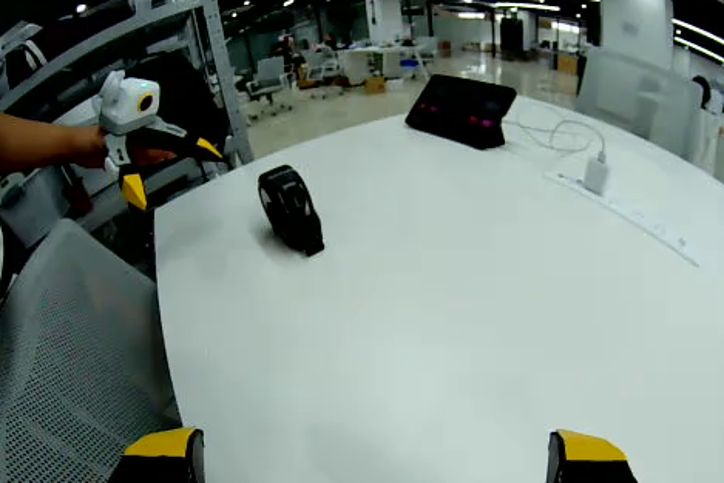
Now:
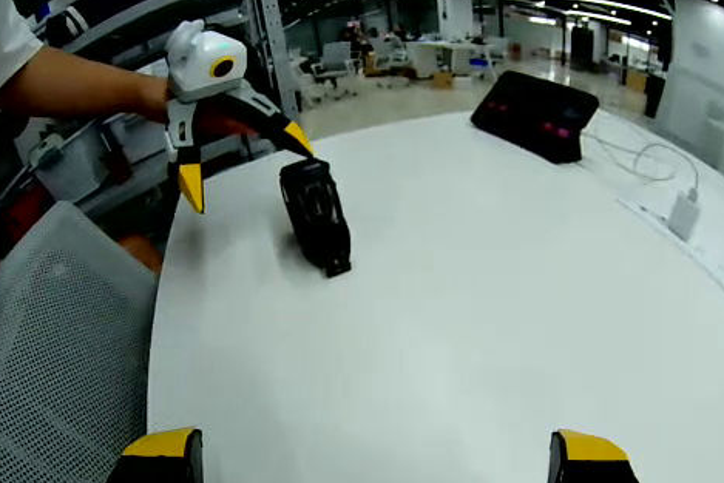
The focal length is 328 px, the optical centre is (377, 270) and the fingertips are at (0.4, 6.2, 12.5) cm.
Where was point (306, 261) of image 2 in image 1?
[286, 247]
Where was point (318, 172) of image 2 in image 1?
[292, 174]
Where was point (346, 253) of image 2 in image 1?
[320, 237]
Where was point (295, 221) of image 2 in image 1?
[273, 218]
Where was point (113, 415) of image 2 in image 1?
[138, 409]
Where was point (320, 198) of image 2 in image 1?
[296, 194]
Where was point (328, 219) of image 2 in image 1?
[302, 212]
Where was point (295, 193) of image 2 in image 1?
[275, 192]
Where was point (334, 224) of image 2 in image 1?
[307, 215]
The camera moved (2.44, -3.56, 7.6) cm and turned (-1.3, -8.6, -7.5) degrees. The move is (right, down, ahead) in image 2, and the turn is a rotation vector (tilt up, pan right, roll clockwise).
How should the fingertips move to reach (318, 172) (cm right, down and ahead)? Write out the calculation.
Match in image 1: (292, 174)
Lens distortion: too large to triangulate
Depth by eye ≈ 29.1 cm
Right of the camera ≈ -5.4 cm
Down from the camera ≈ -9.1 cm
From the fingertips = (right, down, depth) - fingertips = (-5.4, -9.1, 29.1) - (0.4, 6.2, 12.5) = (-5.8, -15.3, 16.6) cm
Between the fingers? no
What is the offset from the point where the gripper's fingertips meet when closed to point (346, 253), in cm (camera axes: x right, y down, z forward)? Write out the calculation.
Match in image 1: (320, 237)
Lens distortion: too large to triangulate
Depth by eye ≈ 30.7 cm
Right of the camera = (x - centre x) * depth / focal length = (346 - 377) * 30.7 / 328 = -2.9 cm
Down from the camera = (y - centre y) * depth / focal length = (253 - 270) * 30.7 / 328 = -1.6 cm
From the fingertips = (right, down, depth) - fingertips = (-2.9, -1.6, 30.7) - (0.4, 6.2, 12.5) = (-3.3, -7.8, 18.2) cm
Between the fingers? no
